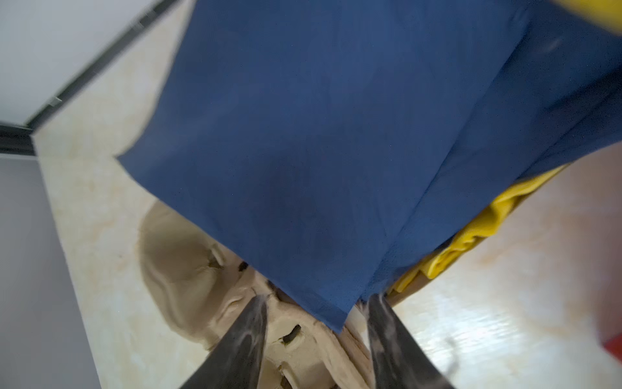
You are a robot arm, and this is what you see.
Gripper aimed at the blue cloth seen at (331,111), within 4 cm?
No
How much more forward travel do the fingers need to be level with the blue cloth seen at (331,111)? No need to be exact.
I'd say 9 cm.
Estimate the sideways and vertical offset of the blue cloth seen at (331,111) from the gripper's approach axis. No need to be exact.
Shift 1 cm to the right and 6 cm up.
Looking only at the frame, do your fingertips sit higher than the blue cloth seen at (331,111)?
No.
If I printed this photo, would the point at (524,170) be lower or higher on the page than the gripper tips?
The point at (524,170) is higher in the photo.
